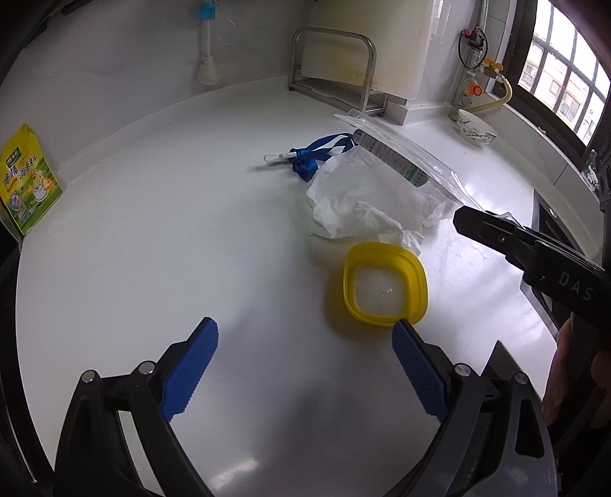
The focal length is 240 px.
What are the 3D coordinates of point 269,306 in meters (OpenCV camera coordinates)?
(-0.028, 0.038, 0.175)

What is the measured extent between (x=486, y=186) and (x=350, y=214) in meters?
0.316

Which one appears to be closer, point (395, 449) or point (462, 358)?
point (395, 449)

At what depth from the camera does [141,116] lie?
29.1 centimetres

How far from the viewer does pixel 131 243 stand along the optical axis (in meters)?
0.194

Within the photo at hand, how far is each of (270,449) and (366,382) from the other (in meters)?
0.084

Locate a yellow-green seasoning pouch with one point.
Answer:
[26, 179]

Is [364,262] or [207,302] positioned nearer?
[207,302]

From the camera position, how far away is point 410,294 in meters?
0.182

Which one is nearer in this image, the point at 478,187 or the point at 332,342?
the point at 332,342

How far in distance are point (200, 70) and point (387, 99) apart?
368mm

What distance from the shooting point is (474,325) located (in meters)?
0.175

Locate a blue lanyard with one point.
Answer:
[317, 153]

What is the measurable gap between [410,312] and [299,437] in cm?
12.6

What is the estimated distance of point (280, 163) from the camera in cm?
27.5

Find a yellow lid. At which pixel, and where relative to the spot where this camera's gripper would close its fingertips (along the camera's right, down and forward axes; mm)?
[383, 286], offset (66, -9, 61)

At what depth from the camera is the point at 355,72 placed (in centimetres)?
31.8

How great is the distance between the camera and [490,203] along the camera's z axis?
288 millimetres

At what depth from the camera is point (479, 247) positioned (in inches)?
9.05

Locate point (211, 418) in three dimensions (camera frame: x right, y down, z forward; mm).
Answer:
(-65, 111, 124)
